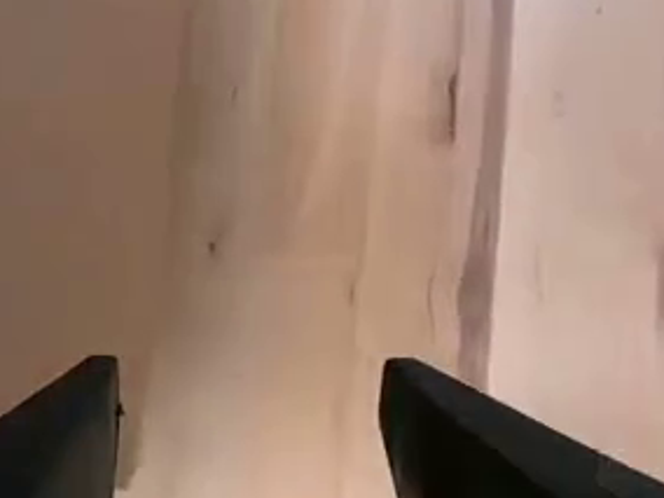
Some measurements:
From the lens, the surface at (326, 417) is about 26.5 centimetres away.
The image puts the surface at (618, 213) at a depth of 26.0 centimetres.
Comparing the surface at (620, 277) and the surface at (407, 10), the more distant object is the surface at (407, 10).
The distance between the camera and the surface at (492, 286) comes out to 26.3 centimetres.
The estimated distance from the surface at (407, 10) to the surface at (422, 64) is 2.3 centimetres.
